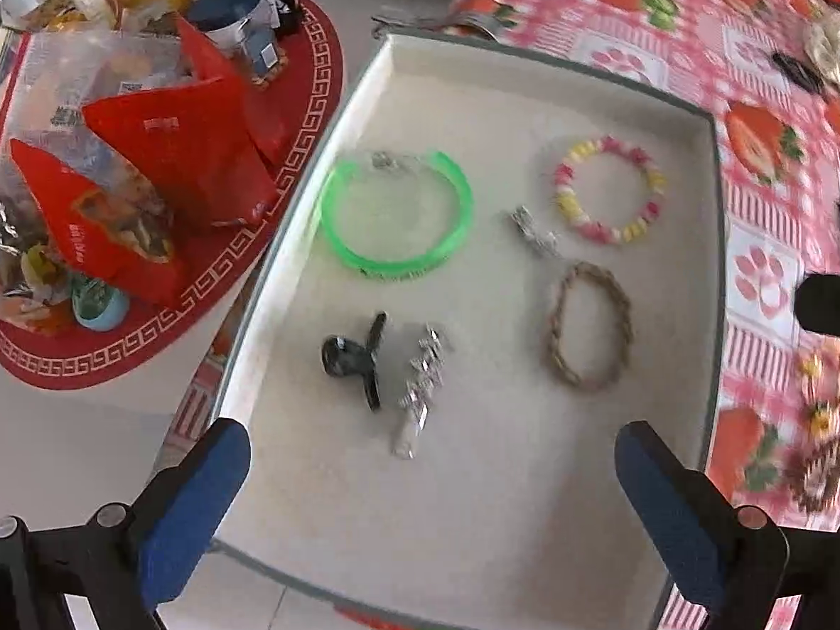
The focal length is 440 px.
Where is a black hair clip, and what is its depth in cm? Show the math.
Position in the image: (345, 357)
Edge pixels: (322, 357), (376, 361)
Apparent size = √((376 - 322)² + (361 - 357)²) = 54 px
True size ≈ 2.4 cm
Distance from the camera = focal length × true size / apparent size = 440 × 2.4 / 54 = 19.6 cm
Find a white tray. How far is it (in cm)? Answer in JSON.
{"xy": [510, 530], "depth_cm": 17.7}
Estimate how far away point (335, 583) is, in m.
0.156
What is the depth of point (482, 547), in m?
0.175
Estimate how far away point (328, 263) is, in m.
0.218
